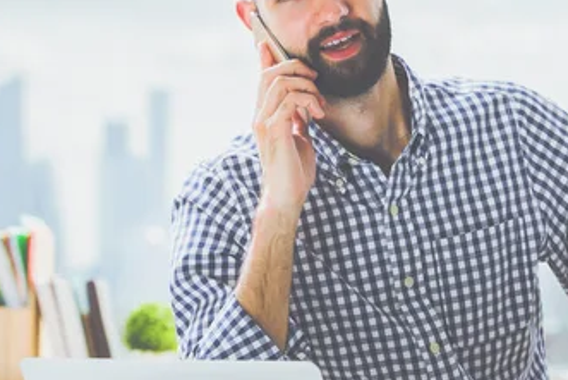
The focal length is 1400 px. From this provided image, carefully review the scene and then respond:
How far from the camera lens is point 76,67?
3.85 m

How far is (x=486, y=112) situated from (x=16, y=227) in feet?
6.20

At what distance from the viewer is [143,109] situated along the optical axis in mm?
3844

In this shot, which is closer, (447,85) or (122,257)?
(447,85)

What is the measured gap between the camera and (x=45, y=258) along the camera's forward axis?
3.71m

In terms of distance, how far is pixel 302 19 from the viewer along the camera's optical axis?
2169 millimetres

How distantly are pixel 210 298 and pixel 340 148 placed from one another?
33cm

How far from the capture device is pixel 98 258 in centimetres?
384

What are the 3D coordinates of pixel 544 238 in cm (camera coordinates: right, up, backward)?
(42, -8, -223)

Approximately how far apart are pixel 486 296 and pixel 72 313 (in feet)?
5.38

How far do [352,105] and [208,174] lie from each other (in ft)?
0.82

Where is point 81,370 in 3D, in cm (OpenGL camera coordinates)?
(-20, -18, -141)

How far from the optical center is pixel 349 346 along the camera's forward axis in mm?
2164

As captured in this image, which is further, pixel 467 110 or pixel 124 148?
pixel 124 148

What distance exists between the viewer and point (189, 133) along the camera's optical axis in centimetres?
384

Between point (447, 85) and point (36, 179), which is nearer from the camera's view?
point (447, 85)

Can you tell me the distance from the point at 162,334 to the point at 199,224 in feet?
4.97

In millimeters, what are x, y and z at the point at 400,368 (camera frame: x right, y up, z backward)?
(180, -275, -2150)

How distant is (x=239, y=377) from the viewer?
1.34 meters

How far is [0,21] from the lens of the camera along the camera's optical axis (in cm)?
389

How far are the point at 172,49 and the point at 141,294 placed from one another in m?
0.68
